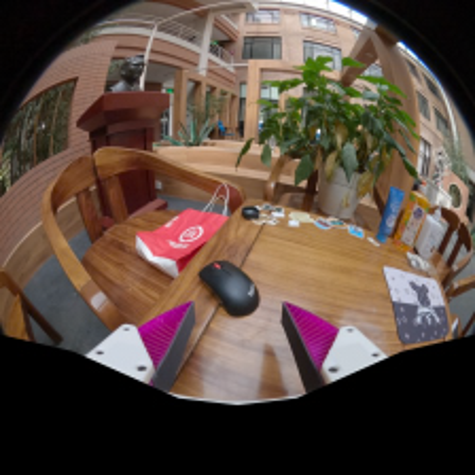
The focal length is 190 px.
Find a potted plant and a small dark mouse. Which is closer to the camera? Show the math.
Potted plant: at (350, 145), depth ≈ 55.8 cm
Small dark mouse: at (238, 293), depth ≈ 23.4 cm
Depths: 23.4 < 55.8
Closer: small dark mouse
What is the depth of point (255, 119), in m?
4.10
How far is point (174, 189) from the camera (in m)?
1.92
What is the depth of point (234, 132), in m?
6.00
